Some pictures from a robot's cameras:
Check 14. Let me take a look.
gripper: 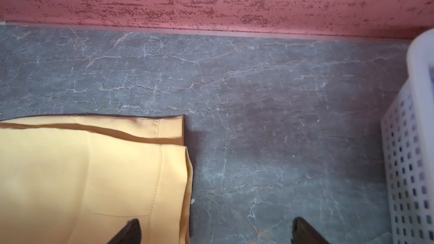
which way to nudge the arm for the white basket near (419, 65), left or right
Pretty sure it's right.
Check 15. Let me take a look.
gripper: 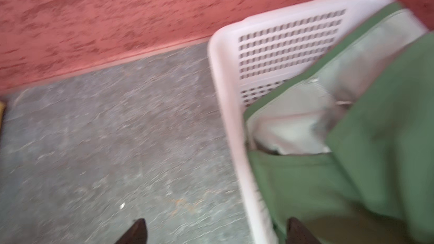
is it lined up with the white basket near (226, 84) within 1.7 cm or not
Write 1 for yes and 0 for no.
0
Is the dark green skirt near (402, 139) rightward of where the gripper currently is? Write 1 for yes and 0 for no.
1
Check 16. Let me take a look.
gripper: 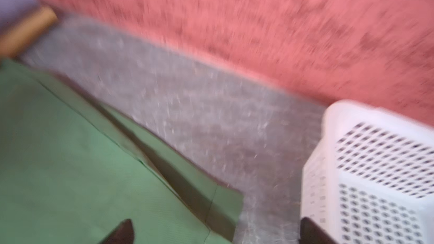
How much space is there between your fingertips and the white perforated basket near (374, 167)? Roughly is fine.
I estimate 27 cm.
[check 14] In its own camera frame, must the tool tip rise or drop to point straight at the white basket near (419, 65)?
Camera frame says up.
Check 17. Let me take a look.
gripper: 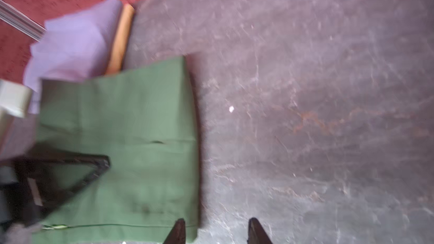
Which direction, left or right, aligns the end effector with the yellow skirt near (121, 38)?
Hmm, left.
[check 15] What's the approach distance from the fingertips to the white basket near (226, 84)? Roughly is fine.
I'd say 17 cm.
